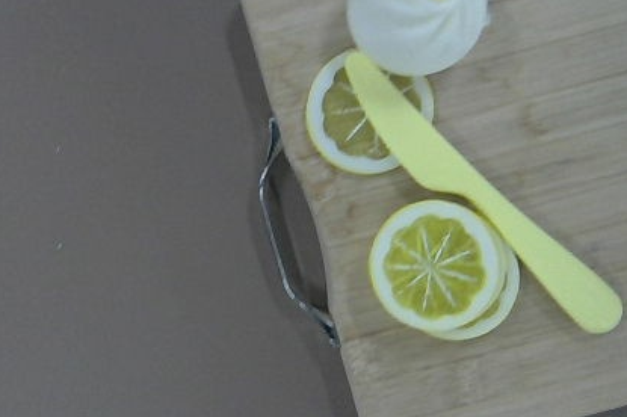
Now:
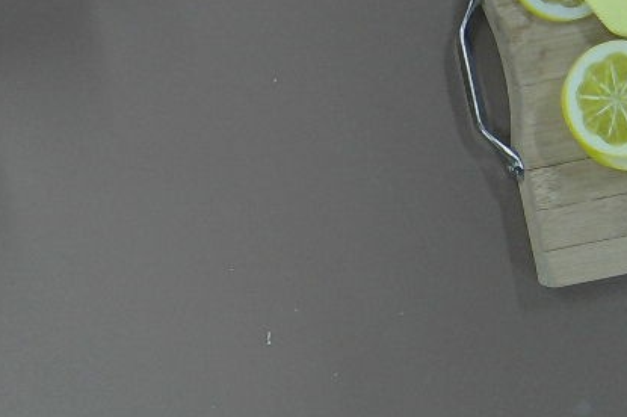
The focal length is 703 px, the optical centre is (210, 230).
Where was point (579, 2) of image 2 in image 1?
[386, 153]
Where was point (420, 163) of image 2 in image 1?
[230, 333]
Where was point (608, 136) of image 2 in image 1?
[422, 309]
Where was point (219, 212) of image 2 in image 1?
[12, 400]
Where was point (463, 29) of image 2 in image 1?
[265, 182]
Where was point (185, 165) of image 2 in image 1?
out of view
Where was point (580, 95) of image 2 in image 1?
[389, 266]
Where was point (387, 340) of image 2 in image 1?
out of view
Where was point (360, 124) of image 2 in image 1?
[160, 294]
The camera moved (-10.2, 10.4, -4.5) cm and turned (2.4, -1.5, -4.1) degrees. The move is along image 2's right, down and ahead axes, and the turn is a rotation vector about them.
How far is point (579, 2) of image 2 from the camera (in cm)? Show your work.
In image 1: (386, 153)
Lens distortion: small
Corrected for the turn = (386, 153) rotated by (-2.4, 1.5, 4.1) degrees = (409, 196)
Shift in y = 196 - 2 = 194 px
Pixels from centre = 196 - 230 = -34 px
Depth = (focal length × move down - pixels from centre × move ahead) / shift = (703 × 10.4 - (-34) × (-4.5)) / 194 = (7311.2 - 153) / 194 = 7158.2 / 194 = 36.9 cm
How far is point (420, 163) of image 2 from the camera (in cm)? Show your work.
In image 1: (230, 333)
Lens distortion: small
Corrected for the turn = (230, 333) rotated by (-2.4, 1.5, 4.1) degrees = (240, 365)
Shift in y = 365 - 163 = 202 px
Pixels from centre = 365 - 230 = 135 px
Depth = (focal length × move down - pixels from centre × move ahead) / shift = (703 × 10.4 - 135 × (-4.5)) / 202 = (7311.2 - (-607.5)) / 202 = 7918.7 / 202 = 39.2 cm
